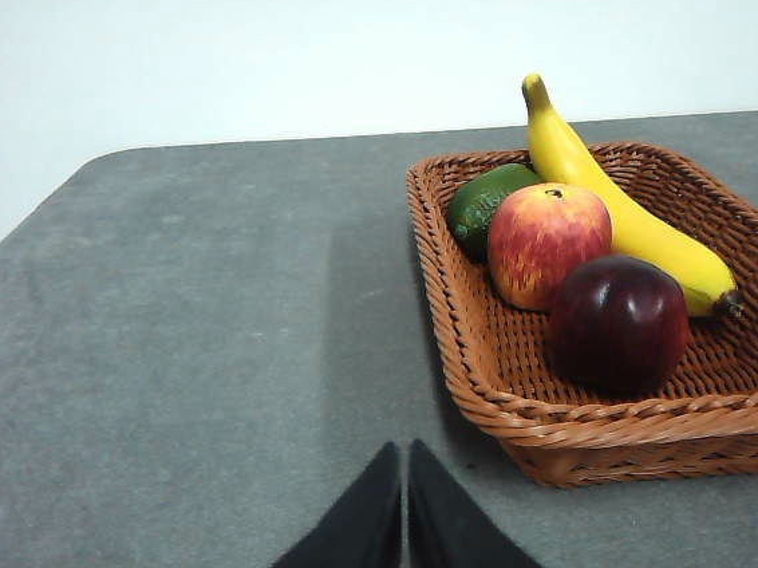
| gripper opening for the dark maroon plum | 6.2 cm |
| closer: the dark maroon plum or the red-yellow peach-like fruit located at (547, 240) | The dark maroon plum |
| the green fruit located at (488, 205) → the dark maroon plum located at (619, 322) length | 14.4 cm |
